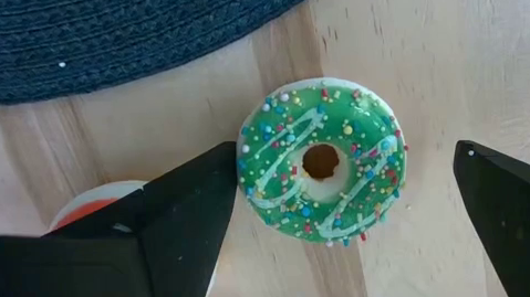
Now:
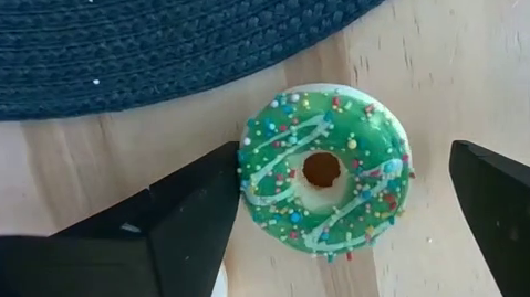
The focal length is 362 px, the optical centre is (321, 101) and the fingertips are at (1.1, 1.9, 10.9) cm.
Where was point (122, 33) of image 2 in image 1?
[83, 14]
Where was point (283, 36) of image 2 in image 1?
[247, 9]
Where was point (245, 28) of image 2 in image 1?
[207, 2]
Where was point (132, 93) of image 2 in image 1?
[99, 74]
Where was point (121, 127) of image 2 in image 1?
[92, 109]
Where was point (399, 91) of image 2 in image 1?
[371, 60]
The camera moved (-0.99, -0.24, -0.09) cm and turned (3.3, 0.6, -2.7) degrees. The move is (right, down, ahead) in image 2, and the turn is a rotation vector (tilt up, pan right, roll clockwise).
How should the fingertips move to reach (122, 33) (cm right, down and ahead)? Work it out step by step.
Match in image 1: (83, 14)
Lens distortion: small
Without the rotation = (83, 14) rotated by (-3.3, -0.6, 2.7) degrees = (85, 24)
Parallax in x = 85 - 122 = -37 px
Pixels from centre = 85 - 321 = -236 px
Depth = (focal length * move right - pixels from centre * move ahead) / parallax = (362 * (-0.99) - (-236) * (-0.09)) / (-37) = (-358.38 - 21.24) / (-37) = -379.62 / (-37) = 10.3 cm
Right of the camera = (x - centre x) * depth / focal length = (122 - 321) * 10.3 / 362 = -5.7 cm
Down from the camera = (y - centre y) * depth / focal length = (33 - 101) * 10.3 / 362 = -1.9 cm
Offset = (right, down, depth) - fingertips = (-5.7, -1.9, 10.3) - (1.1, 1.9, 10.9) = (-6.8, -3.8, -0.6) cm
Between the fingers? no
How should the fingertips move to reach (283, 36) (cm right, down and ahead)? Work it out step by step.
Match in image 1: (247, 9)
Lens distortion: small
Without the rotation = (247, 9) rotated by (-3.3, -0.6, 2.7) degrees = (248, 27)
Parallax in x = 248 - 283 = -35 px
Pixels from centre = 248 - 321 = -73 px
Depth = (focal length * move right - pixels from centre * move ahead) / parallax = (362 * (-0.99) - (-73) * (-0.09)) / (-35) = (-358.38 - 6.57) / (-35) = -364.95 / (-35) = 10.4 cm
Right of the camera = (x - centre x) * depth / focal length = (283 - 321) * 10.4 / 362 = -1.1 cm
Down from the camera = (y - centre y) * depth / focal length = (36 - 101) * 10.4 / 362 = -1.9 cm
Offset = (right, down, depth) - fingertips = (-1.1, -1.9, 10.4) - (1.1, 1.9, 10.9) = (-2.2, -3.8, -0.5) cm
Between the fingers? no
